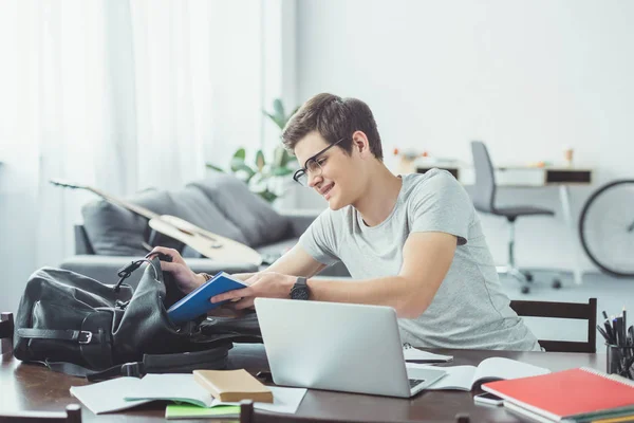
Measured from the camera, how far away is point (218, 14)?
5.71m

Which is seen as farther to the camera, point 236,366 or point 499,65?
point 499,65

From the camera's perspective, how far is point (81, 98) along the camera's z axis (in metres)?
4.06

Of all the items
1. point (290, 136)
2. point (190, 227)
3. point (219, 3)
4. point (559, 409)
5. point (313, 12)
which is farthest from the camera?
point (313, 12)

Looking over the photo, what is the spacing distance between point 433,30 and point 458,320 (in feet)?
17.2

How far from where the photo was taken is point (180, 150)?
5133 millimetres

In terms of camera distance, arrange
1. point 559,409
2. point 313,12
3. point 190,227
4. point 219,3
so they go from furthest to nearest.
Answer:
point 313,12 > point 219,3 > point 190,227 > point 559,409

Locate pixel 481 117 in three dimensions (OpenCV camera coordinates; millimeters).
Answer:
(1279, -728, 6656)

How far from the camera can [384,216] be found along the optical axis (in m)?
1.92

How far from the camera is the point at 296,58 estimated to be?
23.3ft

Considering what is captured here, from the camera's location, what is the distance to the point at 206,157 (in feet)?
18.2

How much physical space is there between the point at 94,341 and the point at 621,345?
2.98 feet

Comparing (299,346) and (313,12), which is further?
(313,12)

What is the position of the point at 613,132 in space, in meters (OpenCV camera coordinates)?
(2.24, -0.59, 6.46)

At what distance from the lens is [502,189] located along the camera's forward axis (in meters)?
6.73

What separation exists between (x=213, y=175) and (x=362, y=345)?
3.89 m

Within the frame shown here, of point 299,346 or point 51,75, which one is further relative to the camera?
point 51,75

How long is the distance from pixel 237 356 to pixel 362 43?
5579 mm

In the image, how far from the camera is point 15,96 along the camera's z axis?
3.69 metres

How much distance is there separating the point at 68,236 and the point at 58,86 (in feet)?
2.29

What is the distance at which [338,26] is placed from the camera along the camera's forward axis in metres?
6.99

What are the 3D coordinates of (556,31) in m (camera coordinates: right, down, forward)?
(1.82, -1.37, 6.52)

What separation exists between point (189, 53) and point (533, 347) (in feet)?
12.5
